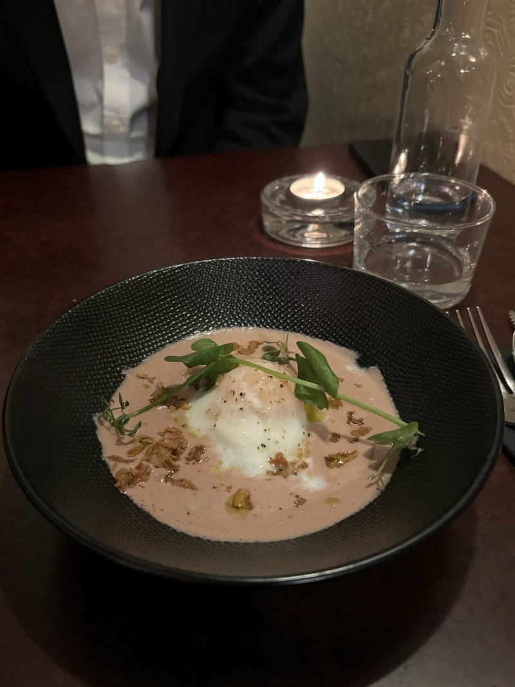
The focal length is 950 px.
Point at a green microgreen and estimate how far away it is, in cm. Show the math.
Pixel: (304, 383)
Edges: (101, 400), (417, 424)
Apparent size = √((417 - 101)² + (424 - 400)²) = 317 px
True size ≈ 15.6 cm
Distance from the camera = focal length · true size / apparent size = 950 · 15.6 / 317 = 46.8 cm
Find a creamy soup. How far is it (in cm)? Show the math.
Pixel: (249, 444)
Edges: (103, 447), (387, 447)
Apparent size = 387 - 103 = 284 px
True size ≈ 13.7 cm
Distance from the camera = focal length · true size / apparent size = 950 · 13.7 / 284 = 45.8 cm
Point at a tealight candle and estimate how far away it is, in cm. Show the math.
Pixel: (317, 191)
Edges: (289, 192), (345, 190)
Apparent size = √((345 - 289)² + (192 - 190)²) = 56 px
True size ≈ 3.9 cm
Distance from the camera = focal length · true size / apparent size = 950 · 3.9 / 56 = 66.2 cm
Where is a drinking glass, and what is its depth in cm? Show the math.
Pixel: (421, 233)
Edges: (356, 208), (479, 254)
Apparent size = √((479 - 356)² + (254 - 208)²) = 131 px
True size ≈ 8.2 cm
Distance from the camera = focal length · true size / apparent size = 950 · 8.2 / 131 = 59.5 cm
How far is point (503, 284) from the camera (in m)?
0.585
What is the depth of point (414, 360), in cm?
48.9
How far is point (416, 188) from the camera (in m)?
0.639
